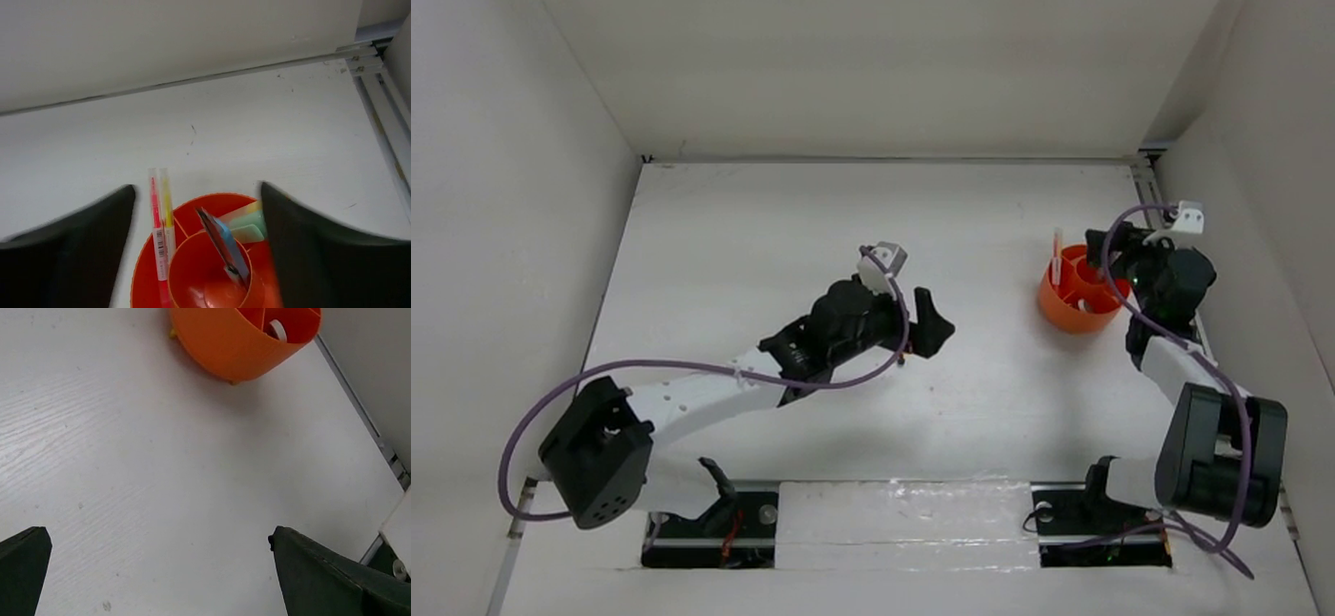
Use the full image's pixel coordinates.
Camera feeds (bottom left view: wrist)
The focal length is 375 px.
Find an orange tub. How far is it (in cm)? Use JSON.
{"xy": [230, 325], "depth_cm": 33.9}
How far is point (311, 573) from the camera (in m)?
0.11
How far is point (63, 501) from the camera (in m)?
0.30
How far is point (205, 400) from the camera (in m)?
0.41
